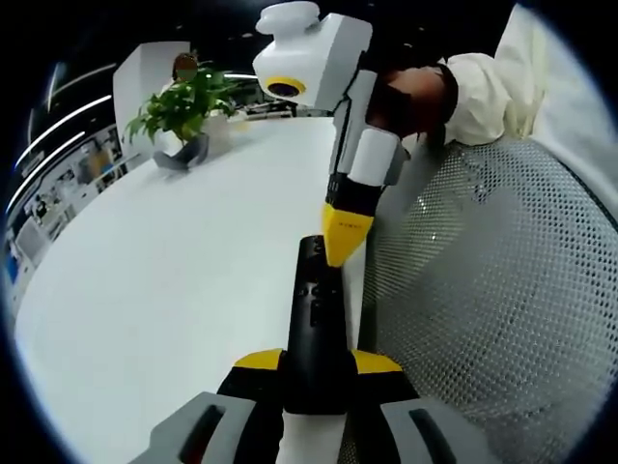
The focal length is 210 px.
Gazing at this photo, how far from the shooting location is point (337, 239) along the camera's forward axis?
0.122m

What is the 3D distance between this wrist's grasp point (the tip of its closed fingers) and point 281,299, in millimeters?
44

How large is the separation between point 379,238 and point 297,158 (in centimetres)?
31.2

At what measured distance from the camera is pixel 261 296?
0.158m

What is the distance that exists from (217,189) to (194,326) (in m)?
0.259

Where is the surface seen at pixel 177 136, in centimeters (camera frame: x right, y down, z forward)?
(-42.3, -33.0, 42.6)

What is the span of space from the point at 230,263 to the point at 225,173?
28.0cm

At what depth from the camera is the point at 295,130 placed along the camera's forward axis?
2.376 feet

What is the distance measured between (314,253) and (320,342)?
0.234ft

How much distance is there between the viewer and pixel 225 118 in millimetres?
476

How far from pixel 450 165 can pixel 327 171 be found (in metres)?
0.253

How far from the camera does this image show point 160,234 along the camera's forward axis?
224 millimetres

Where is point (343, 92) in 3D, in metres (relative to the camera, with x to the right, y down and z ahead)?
(0.015, -0.102, 0.105)

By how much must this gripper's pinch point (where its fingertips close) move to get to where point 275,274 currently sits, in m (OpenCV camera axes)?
(-0.036, -0.028, 0.052)

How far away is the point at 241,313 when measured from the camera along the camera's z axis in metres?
0.145

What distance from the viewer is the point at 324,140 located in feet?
1.870

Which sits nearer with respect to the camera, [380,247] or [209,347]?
[209,347]

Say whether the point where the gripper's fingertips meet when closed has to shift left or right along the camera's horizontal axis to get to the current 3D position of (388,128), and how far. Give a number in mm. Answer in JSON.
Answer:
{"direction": "right", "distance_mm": 37}

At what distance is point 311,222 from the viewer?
23.4 cm

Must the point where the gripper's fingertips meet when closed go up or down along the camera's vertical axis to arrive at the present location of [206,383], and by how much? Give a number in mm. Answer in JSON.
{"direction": "down", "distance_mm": 41}

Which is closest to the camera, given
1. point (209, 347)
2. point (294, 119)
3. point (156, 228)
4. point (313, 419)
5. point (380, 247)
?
point (313, 419)

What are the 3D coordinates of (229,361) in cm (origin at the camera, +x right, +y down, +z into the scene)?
(-6.3, 7.8, 11.5)

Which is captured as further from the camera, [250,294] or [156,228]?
[156,228]

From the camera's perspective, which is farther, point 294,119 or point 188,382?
point 294,119

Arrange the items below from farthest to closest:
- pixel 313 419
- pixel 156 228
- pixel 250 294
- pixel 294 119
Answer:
1. pixel 294 119
2. pixel 156 228
3. pixel 250 294
4. pixel 313 419

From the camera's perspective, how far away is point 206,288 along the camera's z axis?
162 millimetres
